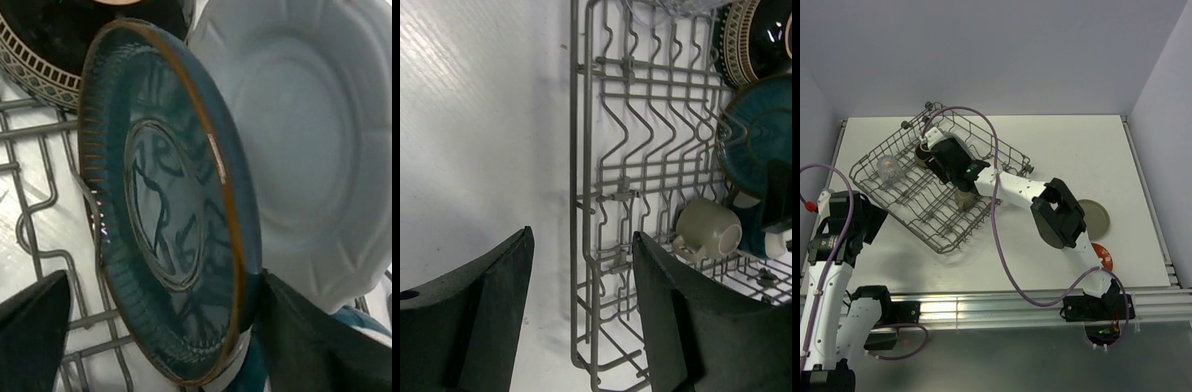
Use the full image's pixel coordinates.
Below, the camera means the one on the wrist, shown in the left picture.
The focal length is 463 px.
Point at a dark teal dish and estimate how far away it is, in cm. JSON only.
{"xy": [169, 239], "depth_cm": 18.9}
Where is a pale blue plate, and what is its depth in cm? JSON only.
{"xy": [321, 122], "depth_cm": 17.8}
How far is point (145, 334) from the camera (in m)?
0.21
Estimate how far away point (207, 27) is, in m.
0.21
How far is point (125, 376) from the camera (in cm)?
23.9
